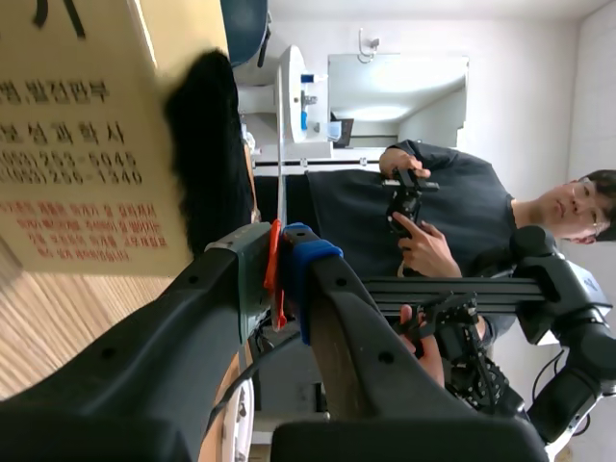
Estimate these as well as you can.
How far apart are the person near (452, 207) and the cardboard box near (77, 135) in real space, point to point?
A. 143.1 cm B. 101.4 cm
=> B.
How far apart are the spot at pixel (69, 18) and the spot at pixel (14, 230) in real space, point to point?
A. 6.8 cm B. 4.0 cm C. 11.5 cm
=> C.
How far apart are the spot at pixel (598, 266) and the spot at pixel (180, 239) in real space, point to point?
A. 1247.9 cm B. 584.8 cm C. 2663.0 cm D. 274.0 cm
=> D.
